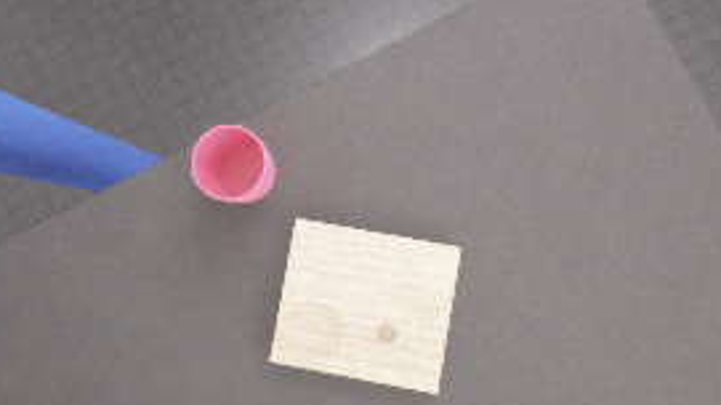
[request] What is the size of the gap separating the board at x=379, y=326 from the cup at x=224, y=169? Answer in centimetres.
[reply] 3.1 centimeters
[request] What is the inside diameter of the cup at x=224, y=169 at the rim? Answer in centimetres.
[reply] 5.1 centimeters
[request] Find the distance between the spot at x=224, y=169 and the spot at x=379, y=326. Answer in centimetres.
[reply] 17.5 centimeters
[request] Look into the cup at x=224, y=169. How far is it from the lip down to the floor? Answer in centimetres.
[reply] 4.9 centimeters
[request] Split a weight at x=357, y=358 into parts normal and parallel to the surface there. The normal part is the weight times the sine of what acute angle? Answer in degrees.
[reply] 90°
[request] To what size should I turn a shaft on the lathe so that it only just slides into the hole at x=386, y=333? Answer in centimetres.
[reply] 1.6 centimeters
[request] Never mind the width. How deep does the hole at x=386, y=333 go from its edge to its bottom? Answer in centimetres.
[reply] 0.8 centimeters
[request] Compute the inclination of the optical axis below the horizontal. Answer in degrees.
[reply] 85°
